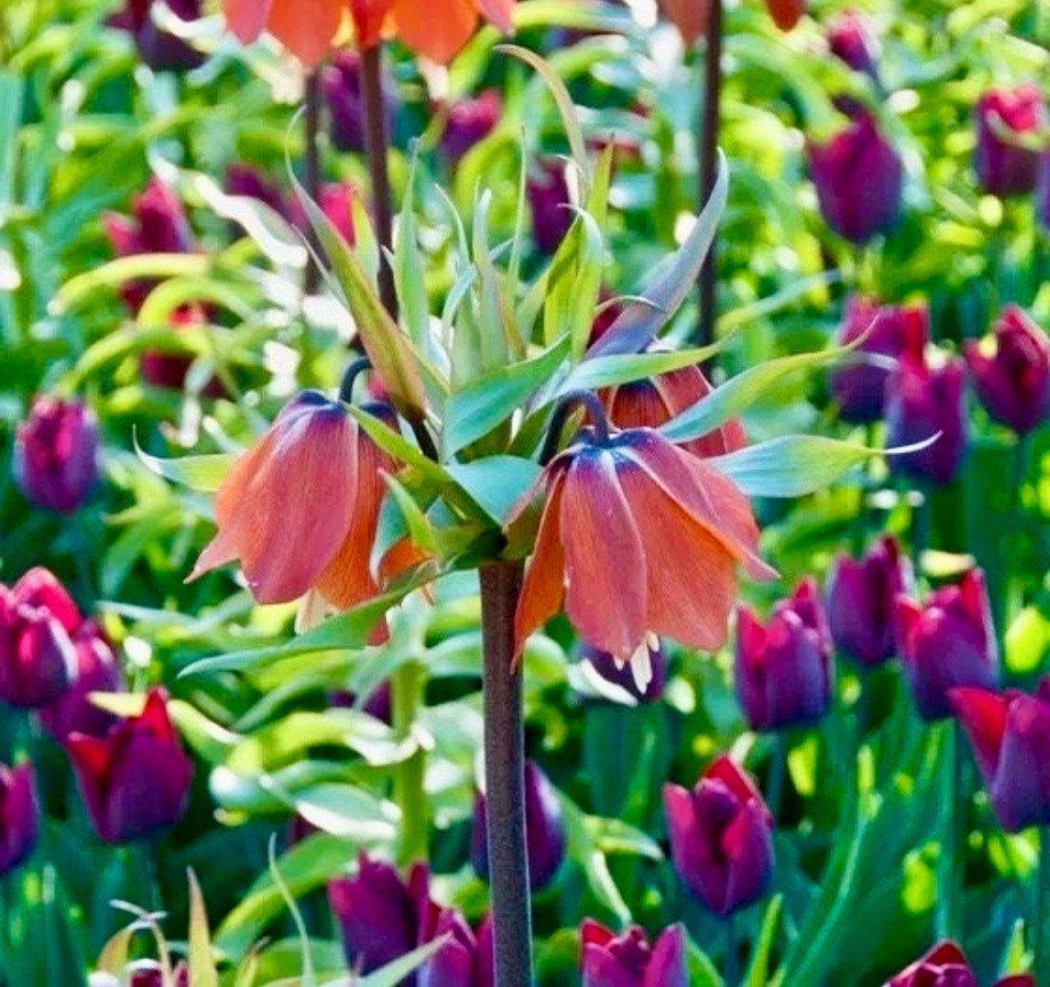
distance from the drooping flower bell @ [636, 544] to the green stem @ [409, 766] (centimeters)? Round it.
About 42 centimeters.

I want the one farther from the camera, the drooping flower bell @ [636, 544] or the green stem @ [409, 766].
The green stem.

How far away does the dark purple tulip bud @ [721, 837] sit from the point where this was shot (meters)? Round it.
About 1.19 meters.

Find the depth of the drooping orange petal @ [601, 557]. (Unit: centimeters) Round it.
About 92 centimeters.

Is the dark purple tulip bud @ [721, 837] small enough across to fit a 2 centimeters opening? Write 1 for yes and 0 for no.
0

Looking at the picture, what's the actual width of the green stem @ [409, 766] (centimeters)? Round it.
About 1 centimeter.

